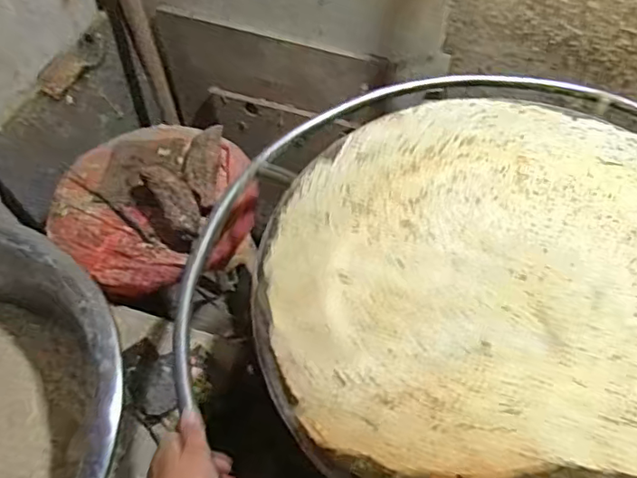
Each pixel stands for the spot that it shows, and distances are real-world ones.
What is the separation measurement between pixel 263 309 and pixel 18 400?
396mm

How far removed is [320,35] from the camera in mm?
1195

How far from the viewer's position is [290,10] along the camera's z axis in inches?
46.96

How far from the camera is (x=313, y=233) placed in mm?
726

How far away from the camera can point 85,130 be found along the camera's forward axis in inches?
48.12

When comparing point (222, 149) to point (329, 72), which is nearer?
point (222, 149)

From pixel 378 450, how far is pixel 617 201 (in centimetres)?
47.4

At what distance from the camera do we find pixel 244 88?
133.4 cm

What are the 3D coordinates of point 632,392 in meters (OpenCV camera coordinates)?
(0.309, 0.152, 0.519)

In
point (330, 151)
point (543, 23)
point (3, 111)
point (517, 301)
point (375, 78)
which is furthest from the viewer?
point (375, 78)

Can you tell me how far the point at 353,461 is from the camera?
21.99 inches

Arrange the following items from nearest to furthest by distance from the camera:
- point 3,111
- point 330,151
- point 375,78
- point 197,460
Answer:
point 197,460 < point 330,151 < point 3,111 < point 375,78

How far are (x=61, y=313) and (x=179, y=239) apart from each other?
186mm

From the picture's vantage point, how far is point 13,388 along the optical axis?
83.9cm

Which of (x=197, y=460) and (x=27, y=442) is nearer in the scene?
(x=197, y=460)

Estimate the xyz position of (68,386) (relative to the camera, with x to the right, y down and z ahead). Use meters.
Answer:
(-0.331, 0.200, 0.830)

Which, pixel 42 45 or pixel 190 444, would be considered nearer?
pixel 190 444

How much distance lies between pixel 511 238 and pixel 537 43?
0.47 metres

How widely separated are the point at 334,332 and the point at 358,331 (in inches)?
1.08

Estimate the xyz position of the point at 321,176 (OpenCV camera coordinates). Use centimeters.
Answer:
(0.9, -8.4, 78.3)

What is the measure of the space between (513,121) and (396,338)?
0.40 metres

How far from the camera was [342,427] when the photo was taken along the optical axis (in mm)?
552

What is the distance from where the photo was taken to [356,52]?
1174mm
